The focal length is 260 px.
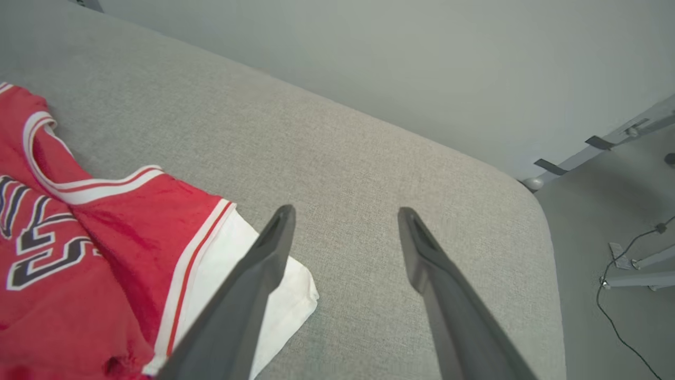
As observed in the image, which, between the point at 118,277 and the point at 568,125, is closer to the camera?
the point at 118,277

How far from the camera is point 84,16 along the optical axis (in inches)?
13.89

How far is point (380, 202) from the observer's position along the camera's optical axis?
0.30 m

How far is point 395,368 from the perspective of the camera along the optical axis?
0.22 metres

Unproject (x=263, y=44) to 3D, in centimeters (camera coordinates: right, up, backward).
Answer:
(-15.3, 30.4, -54.3)

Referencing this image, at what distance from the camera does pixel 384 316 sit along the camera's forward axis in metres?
0.24

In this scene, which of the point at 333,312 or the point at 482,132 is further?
the point at 482,132

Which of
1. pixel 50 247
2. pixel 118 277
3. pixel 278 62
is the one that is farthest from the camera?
pixel 278 62

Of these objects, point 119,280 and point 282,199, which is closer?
point 119,280

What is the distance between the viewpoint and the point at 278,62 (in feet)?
1.85

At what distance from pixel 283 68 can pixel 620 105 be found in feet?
1.99

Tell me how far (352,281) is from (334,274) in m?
0.02

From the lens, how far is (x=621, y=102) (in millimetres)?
379

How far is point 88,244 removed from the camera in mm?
191

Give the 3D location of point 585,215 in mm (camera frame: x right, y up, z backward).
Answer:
(904, -97, -912)

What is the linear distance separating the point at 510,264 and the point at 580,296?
2.327 ft

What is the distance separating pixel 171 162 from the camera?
26.4 cm

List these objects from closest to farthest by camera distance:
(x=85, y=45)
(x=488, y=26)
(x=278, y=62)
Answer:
(x=85, y=45) → (x=488, y=26) → (x=278, y=62)

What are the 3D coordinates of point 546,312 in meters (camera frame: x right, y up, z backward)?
(0.243, -0.143, -0.293)

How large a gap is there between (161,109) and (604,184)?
4.915ft

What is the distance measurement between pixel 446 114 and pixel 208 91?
0.43m

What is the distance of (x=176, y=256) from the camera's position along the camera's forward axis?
21.3cm
